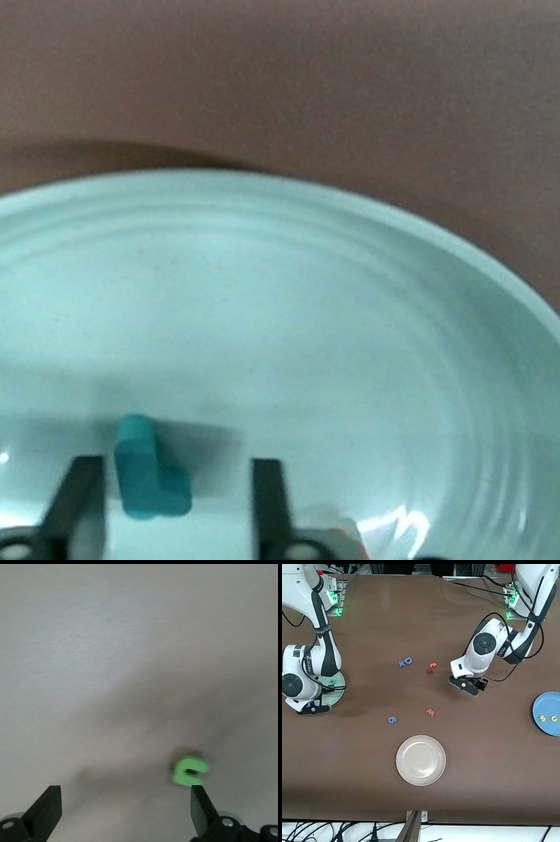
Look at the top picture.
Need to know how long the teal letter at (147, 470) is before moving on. Somewhere around 2.3cm.
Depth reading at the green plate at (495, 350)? Depth: 15.1cm.
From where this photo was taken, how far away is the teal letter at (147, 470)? It's about 15.8cm away.
